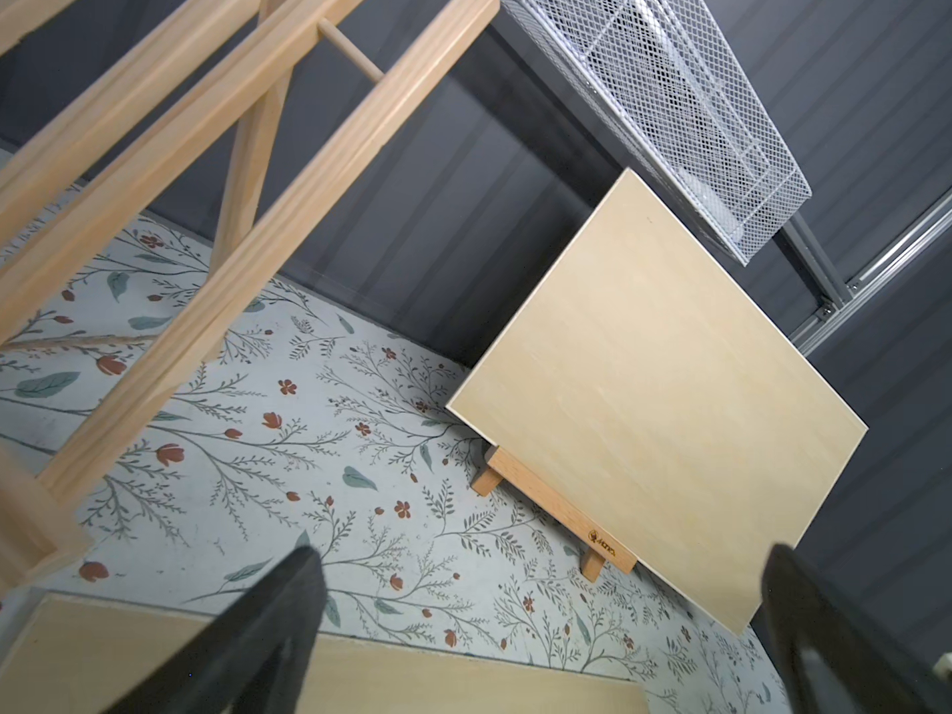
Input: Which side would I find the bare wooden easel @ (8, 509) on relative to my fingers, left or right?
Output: left
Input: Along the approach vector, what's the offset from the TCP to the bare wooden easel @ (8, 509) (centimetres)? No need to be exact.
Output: 5
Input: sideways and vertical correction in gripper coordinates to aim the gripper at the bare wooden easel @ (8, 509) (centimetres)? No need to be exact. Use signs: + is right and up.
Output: (-18, -4)
